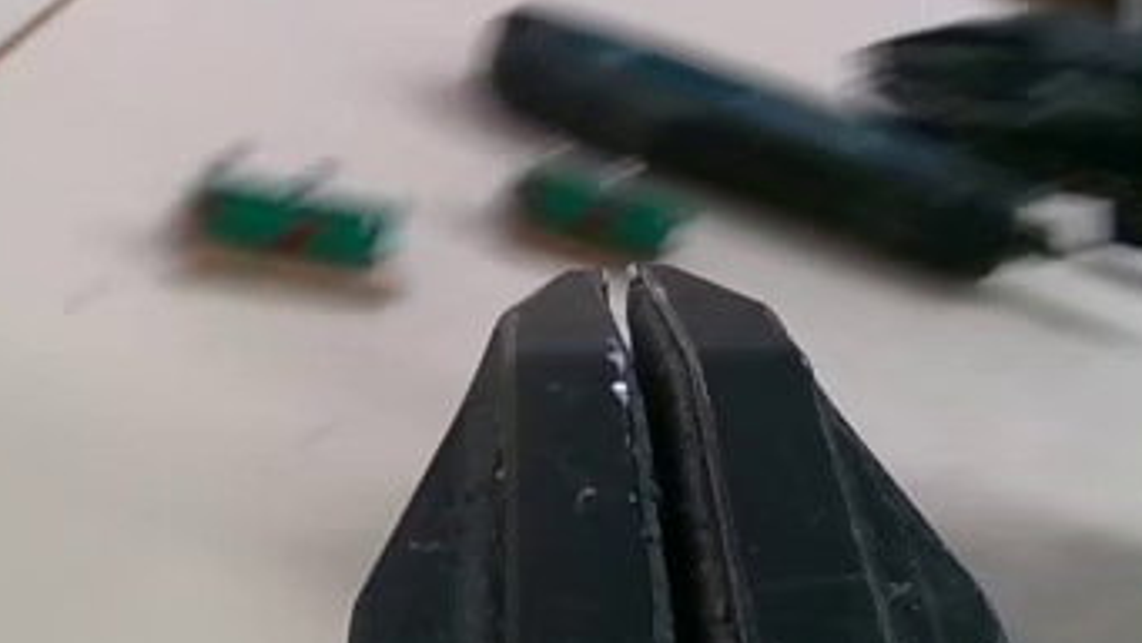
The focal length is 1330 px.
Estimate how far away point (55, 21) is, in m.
0.366
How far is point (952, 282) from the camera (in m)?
0.409
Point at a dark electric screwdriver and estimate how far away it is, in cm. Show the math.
Position in the image: (966, 209)
Opposite edges: (498, 40), (1060, 250)
Size in the image = √((1060 - 498)² + (250 - 40)²) = 600 px
True size ≈ 18.7 cm
Distance = focal length × true size / size in the image = 1330 × 18.7 / 600 = 41.5 cm
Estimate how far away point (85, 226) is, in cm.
29.9
